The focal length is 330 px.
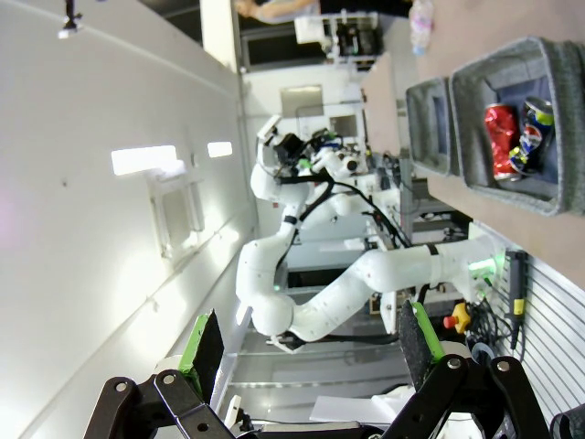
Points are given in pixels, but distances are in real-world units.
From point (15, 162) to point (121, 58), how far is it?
1.40 meters

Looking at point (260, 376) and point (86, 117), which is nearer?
point (86, 117)

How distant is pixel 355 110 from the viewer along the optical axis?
6.11 metres

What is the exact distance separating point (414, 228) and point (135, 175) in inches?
84.63

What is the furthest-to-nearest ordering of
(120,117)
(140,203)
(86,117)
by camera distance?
1. (140,203)
2. (120,117)
3. (86,117)

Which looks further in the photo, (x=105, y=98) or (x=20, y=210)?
(x=105, y=98)

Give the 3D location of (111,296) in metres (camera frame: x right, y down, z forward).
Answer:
(-1.211, 0.465, 1.999)

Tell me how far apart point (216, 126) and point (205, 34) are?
8.226 feet

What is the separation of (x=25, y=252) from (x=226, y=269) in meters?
3.12

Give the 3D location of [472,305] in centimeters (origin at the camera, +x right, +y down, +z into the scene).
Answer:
(58.7, 25.4, 95.8)

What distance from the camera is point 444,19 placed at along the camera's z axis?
2.094 ft

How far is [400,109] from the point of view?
1.71m

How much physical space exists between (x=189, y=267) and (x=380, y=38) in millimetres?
4270

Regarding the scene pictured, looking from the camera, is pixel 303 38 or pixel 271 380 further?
pixel 303 38

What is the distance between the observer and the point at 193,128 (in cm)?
373.3

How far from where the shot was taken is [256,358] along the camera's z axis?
405.2 cm

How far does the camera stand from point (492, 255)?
0.82 meters

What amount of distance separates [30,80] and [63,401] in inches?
70.06

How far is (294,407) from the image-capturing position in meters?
3.27

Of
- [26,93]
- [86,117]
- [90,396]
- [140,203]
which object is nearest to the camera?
[26,93]

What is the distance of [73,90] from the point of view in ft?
5.58

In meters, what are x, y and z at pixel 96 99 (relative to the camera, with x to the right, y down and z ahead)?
(-1.360, -0.896, 1.946)

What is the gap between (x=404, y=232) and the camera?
1.89 meters
